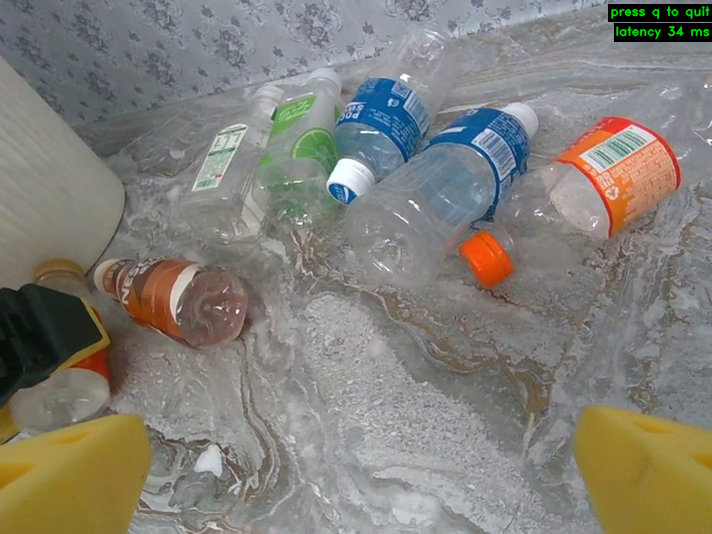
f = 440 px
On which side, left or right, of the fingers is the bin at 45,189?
left
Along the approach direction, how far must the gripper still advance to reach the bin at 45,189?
about 0.306 meters
